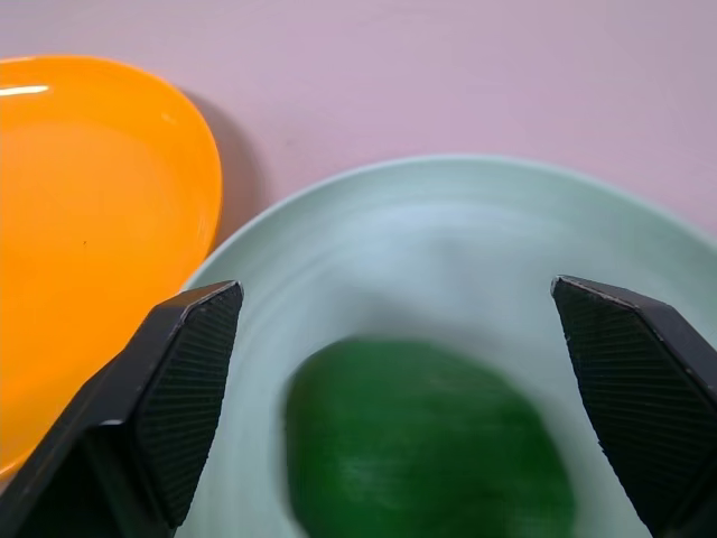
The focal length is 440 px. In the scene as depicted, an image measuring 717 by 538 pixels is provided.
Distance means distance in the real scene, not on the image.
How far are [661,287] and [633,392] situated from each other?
8.4 cm

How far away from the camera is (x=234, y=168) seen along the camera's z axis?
0.183 metres

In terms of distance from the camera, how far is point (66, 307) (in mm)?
163

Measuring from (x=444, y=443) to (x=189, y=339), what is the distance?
0.187 ft

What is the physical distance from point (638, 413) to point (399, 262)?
0.294 feet

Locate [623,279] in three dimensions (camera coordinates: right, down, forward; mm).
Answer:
(88, 4, 141)

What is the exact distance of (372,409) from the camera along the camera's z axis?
11.0 cm

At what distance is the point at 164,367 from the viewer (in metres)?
0.063

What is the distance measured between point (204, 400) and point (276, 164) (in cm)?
12.6

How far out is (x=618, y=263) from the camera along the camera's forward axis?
14.4 cm

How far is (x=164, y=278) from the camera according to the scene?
0.166 meters

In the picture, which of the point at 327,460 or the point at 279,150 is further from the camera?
the point at 279,150

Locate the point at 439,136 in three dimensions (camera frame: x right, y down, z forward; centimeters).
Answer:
(3.8, -5.7, 19.1)

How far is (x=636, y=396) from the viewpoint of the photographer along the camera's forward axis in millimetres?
72

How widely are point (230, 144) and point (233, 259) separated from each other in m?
0.075

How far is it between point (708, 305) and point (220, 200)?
0.166 metres

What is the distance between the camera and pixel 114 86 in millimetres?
201

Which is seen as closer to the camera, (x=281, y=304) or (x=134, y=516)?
(x=134, y=516)

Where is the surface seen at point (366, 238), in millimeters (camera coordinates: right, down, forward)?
(5, -10, 154)

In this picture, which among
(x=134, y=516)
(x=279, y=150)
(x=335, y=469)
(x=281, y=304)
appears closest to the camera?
(x=134, y=516)

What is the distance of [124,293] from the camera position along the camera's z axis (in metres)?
0.165

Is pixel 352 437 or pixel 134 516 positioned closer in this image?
pixel 134 516

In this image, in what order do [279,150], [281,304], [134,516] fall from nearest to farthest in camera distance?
[134,516], [281,304], [279,150]
